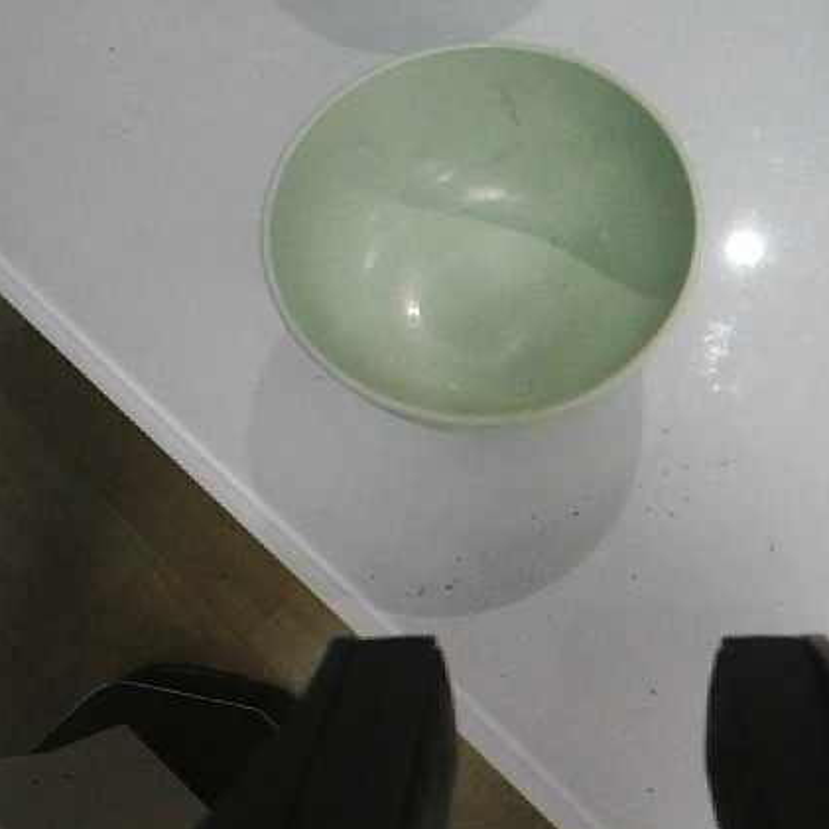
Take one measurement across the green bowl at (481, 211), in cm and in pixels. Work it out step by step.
Real span ~ 12.9 cm
Edge pixels: (264, 234), (694, 234)
Apparent span = 694 - 264 = 430 px
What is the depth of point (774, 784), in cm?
8.8
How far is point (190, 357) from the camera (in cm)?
34.6
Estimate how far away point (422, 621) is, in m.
0.315
